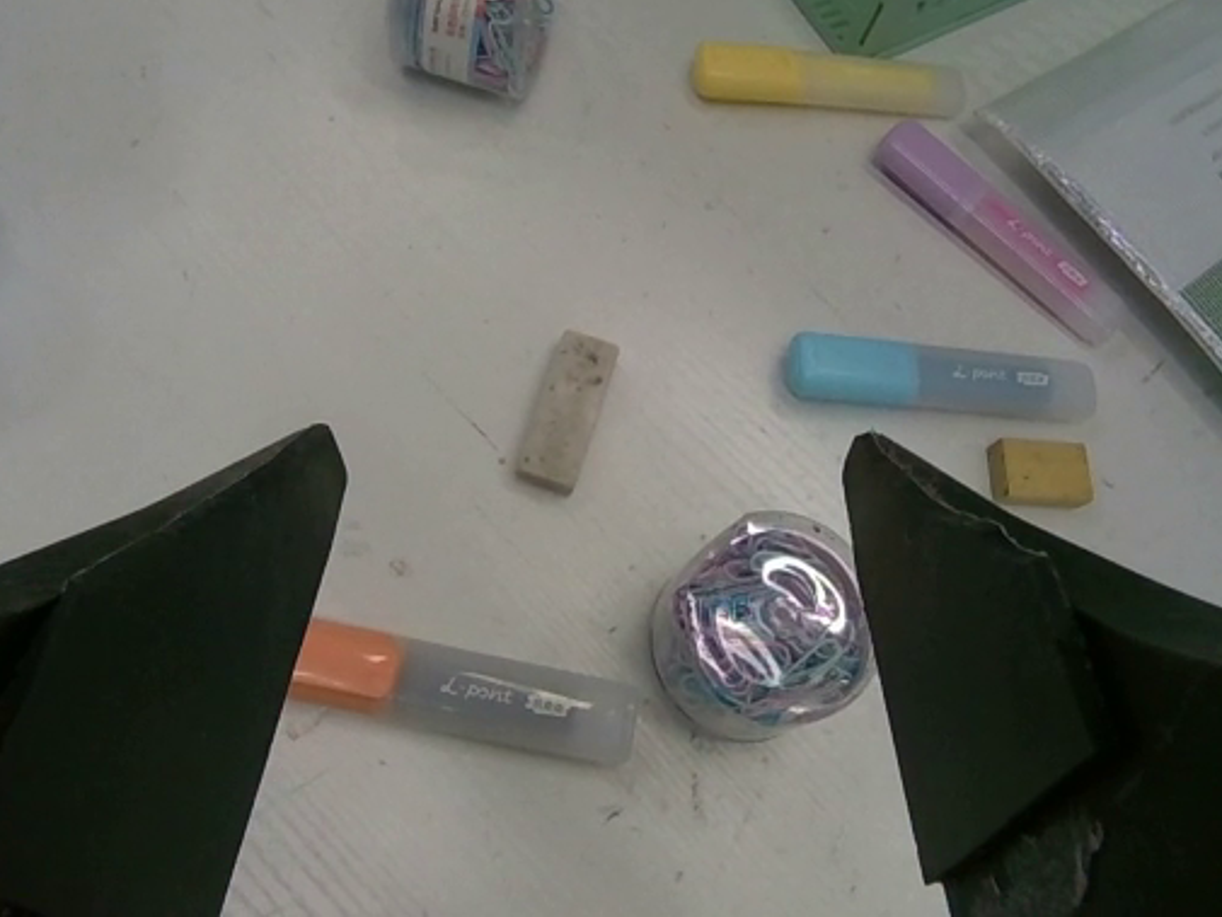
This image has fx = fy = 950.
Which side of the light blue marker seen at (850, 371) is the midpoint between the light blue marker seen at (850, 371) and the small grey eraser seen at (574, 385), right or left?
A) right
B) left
B) left
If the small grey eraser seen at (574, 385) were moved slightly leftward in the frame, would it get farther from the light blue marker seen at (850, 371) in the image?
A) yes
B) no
A) yes
